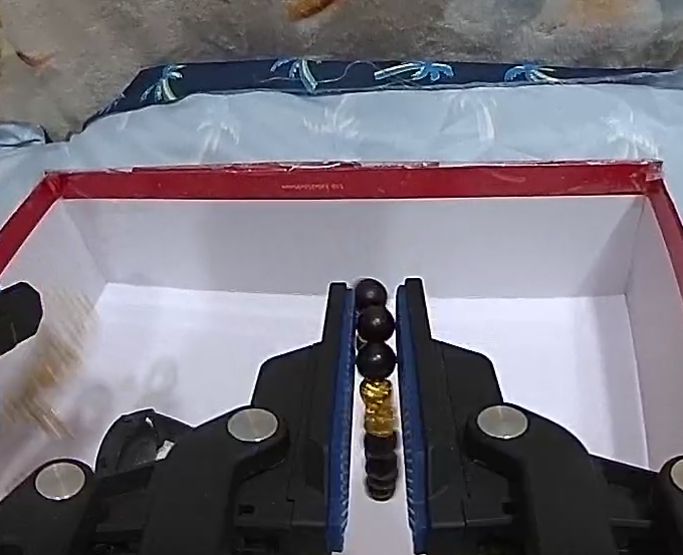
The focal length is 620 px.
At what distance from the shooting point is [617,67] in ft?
1.280

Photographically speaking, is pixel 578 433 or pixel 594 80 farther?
pixel 594 80

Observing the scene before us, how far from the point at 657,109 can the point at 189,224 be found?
29.3 centimetres

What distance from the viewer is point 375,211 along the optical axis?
0.297 metres

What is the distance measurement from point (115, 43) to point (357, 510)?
0.385 metres

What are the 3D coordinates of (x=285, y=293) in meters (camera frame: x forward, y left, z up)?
(0.356, 0.032, -0.010)

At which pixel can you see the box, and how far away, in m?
(352, 180), 0.288 m

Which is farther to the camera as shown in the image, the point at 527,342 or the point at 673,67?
the point at 673,67

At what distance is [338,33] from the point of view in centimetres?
41.4

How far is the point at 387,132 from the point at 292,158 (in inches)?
2.38

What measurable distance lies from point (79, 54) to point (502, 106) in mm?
338

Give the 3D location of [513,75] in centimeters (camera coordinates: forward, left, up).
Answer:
(38.6, -11.4, 13.1)

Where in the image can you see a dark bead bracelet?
(375, 358)

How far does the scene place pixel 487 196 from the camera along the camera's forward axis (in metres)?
0.280

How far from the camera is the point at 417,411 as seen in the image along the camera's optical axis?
8.7 cm

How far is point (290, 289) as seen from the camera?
0.353 metres

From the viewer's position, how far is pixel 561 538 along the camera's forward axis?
0.194ft

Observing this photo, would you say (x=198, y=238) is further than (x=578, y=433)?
Yes

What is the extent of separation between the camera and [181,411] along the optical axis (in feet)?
1.036
